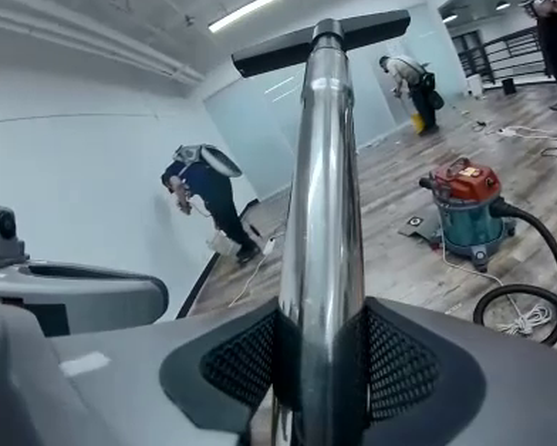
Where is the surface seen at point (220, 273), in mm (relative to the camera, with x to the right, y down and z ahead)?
(-653, 569, 2471)

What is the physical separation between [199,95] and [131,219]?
3.19 m

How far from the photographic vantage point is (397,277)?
102.9 centimetres

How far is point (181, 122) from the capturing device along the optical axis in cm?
356.4

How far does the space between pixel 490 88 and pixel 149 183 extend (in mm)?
6287

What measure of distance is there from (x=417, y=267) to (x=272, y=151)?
12.445 feet

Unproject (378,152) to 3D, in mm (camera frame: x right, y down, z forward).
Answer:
(1609, -1142, 3113)

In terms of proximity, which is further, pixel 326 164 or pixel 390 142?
pixel 390 142

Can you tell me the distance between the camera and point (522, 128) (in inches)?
45.18

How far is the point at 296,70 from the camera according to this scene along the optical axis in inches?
140.23

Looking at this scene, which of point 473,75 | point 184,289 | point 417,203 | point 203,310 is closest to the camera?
point 417,203

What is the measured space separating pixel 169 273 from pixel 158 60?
9.482ft

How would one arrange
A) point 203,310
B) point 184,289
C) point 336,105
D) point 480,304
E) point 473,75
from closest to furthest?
point 336,105
point 480,304
point 203,310
point 184,289
point 473,75

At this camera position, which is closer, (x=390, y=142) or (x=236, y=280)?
(x=236, y=280)

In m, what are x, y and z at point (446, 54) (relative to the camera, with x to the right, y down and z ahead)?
(3.524, -3.679, 2.891)

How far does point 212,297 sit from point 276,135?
3245mm

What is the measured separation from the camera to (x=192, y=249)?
8.627ft

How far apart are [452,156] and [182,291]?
3.07 metres

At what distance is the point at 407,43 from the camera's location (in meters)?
2.98

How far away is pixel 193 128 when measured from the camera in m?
3.94

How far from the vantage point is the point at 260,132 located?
414.4 centimetres

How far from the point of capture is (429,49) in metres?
2.93

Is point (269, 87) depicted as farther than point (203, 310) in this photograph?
Yes
